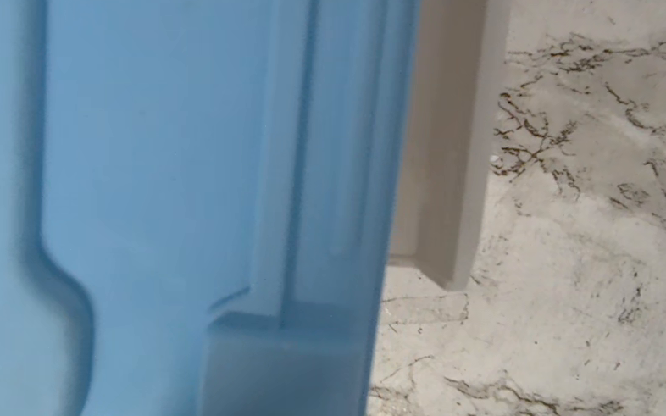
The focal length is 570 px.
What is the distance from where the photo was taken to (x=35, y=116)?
0.280 ft

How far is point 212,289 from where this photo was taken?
0.09 m

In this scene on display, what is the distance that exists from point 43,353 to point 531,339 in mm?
246

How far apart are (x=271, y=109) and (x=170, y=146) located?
0.02 metres

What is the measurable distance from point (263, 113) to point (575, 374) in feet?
0.84

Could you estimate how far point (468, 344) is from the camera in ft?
0.94

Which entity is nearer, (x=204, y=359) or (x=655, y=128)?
(x=204, y=359)

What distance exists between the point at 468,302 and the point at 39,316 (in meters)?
0.23

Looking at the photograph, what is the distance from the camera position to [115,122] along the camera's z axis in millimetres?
85

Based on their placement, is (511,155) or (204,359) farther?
(511,155)

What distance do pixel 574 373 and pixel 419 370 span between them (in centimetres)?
7.2

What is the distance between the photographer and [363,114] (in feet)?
0.27

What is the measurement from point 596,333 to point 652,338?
0.03 metres

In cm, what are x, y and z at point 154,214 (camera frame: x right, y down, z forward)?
(-2.8, 0.1, 8.6)

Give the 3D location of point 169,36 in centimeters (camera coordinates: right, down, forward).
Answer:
(-2.5, -2.5, 8.5)

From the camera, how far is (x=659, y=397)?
0.970ft

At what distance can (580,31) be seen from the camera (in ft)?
0.87

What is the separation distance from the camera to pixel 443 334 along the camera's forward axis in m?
0.29

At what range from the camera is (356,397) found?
0.09 meters

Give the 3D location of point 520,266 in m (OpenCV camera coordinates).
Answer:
(0.084, 0.026, 0.281)
